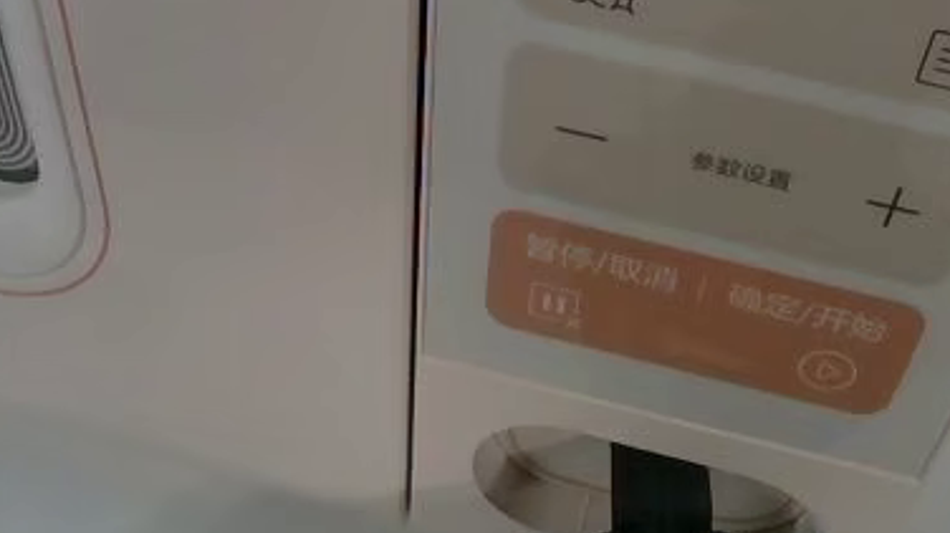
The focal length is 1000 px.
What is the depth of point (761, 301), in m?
0.133
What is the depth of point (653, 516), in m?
0.152
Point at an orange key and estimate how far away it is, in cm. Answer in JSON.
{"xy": [703, 309], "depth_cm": 13.6}
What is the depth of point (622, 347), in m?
0.144
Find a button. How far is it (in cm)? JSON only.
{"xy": [562, 466], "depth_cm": 17.7}
